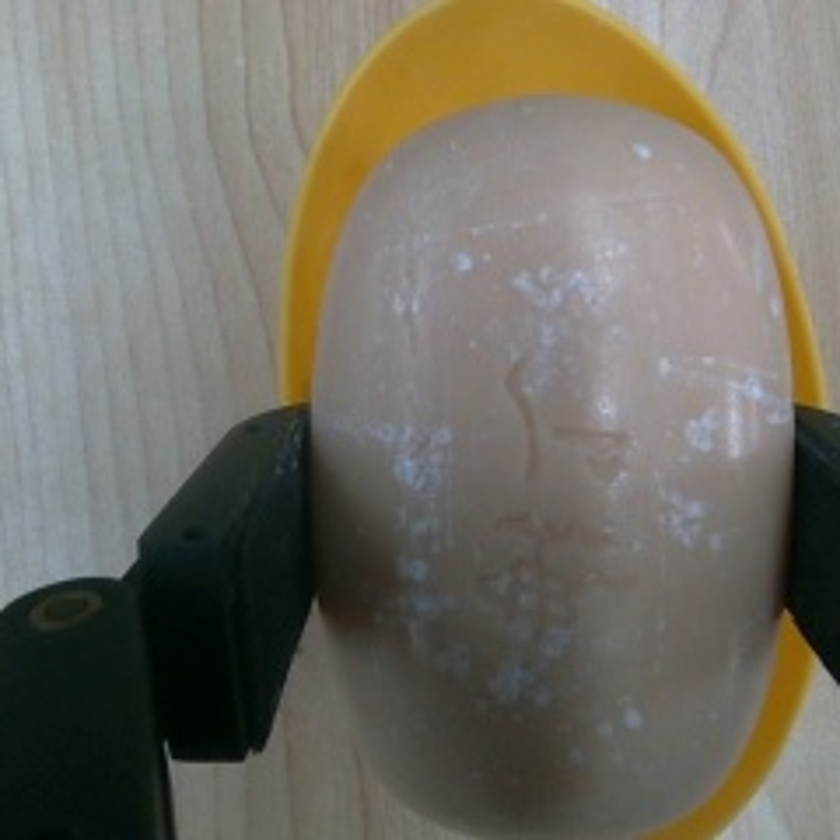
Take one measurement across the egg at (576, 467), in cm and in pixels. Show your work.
Real span ≈ 5.4 cm
Endpoints: (309, 467), (789, 467)
Span in the image = 789 − 309 = 480 px
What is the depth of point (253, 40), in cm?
16.7
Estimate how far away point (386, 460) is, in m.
0.08
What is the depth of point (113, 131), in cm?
16.4
